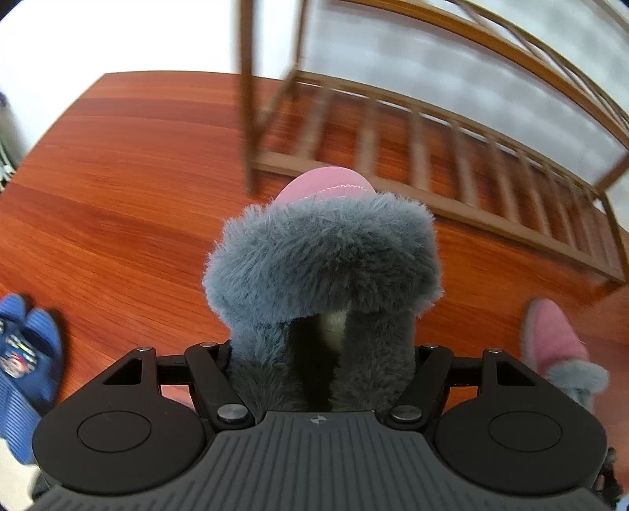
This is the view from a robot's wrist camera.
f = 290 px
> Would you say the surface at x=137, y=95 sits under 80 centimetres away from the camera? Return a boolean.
True
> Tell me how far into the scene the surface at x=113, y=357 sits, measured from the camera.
23.0 centimetres.
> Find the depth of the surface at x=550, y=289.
34.6 centimetres.
